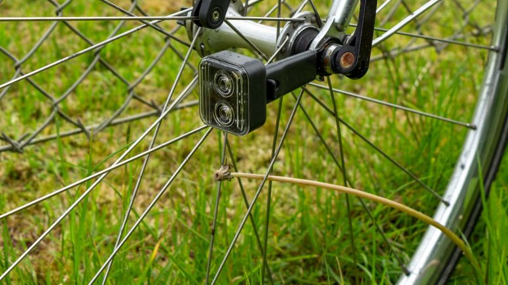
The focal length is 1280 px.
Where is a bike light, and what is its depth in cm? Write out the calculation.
Location: (232, 92)
Edges: (222, 50), (242, 135)
Size in the image = √((242 − 222)² + (135 − 50)²) = 87 px
Actual size ≈ 6.0 cm
Depth = focal length × actual size ÷ size in the image = 1280 × 6.0 ÷ 87 = 88.3 cm
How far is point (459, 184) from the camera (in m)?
1.183
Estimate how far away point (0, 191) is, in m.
1.257
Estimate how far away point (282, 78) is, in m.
0.899
